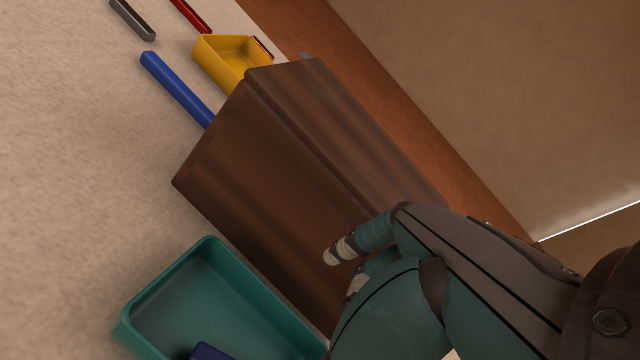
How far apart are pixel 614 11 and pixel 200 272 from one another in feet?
23.024

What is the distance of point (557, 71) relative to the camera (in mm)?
5067

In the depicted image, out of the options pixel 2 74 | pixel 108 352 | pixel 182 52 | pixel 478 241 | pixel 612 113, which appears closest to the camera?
pixel 478 241

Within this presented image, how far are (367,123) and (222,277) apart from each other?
0.195 meters

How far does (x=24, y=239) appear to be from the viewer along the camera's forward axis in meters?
0.170

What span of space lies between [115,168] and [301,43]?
3349 mm

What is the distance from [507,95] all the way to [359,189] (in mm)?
6606

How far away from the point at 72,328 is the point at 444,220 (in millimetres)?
210

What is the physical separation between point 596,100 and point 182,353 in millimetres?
7185

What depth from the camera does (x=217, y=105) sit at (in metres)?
0.363

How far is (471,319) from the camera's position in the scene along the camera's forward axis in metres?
0.057

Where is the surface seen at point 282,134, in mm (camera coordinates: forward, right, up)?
(195, -26, 32)

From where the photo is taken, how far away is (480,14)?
5089 millimetres

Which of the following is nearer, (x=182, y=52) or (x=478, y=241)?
(x=478, y=241)

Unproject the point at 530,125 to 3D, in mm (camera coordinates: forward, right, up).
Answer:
(5556, 4151, 1075)

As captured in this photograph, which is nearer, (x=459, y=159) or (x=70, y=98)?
(x=70, y=98)

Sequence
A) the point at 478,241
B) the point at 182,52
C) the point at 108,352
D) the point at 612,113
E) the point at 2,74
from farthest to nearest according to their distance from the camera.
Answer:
the point at 612,113 > the point at 182,52 > the point at 2,74 > the point at 108,352 > the point at 478,241

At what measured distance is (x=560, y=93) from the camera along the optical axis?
518.6 cm

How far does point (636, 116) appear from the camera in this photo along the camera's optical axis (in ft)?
16.296

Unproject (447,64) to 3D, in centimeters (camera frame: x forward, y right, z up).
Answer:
(558.7, 252.8, 229.0)

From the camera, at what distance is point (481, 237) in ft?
0.236

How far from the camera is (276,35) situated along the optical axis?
2.819 meters

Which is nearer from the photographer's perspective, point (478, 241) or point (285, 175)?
point (478, 241)
